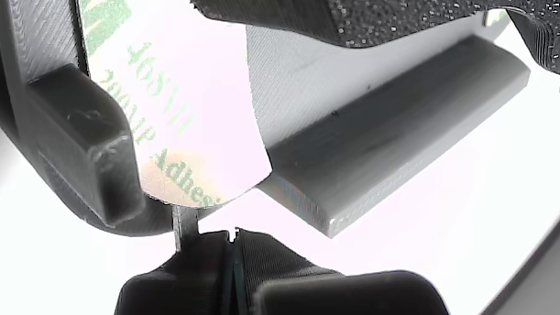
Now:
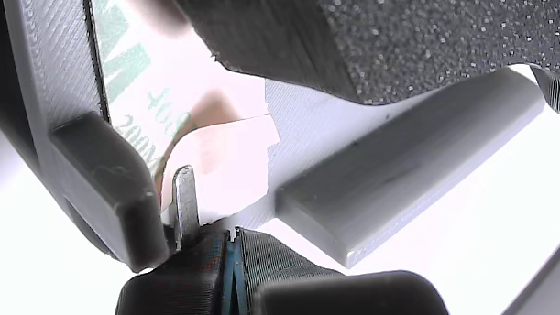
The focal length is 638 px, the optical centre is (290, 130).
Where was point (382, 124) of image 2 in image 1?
[363, 94]
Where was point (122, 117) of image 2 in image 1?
[102, 72]
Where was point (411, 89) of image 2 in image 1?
[393, 30]
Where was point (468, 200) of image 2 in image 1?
[451, 191]
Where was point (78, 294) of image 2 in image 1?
[56, 277]
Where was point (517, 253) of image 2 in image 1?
[500, 247]
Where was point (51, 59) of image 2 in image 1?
[30, 8]
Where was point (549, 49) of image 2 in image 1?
out of view
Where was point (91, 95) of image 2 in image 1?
[69, 47]
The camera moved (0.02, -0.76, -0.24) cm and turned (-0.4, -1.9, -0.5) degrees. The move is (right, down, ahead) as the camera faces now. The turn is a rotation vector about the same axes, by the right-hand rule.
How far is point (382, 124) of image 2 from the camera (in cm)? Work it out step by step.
Same point in image 1: (363, 94)
Lens distortion: small
Without the rotation = (363, 94) rotated by (0.4, 1.9, 0.5) degrees = (385, 90)
Shift in y = 90 - 124 = -34 px
Pixels from centre = 90 - 130 = -40 px
Depth = (focal length × move down - pixels from centre × move ahead) / shift = (638 × (-0.76) - (-40) × (-0.24)) / (-34) = (-484.88 - 9.6) / (-34) = -494.48 / (-34) = 14.5 cm
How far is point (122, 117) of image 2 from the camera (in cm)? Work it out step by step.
Same point in image 1: (102, 72)
Lens distortion: too large to triangulate
Estimated depth ≈ 9.3 cm
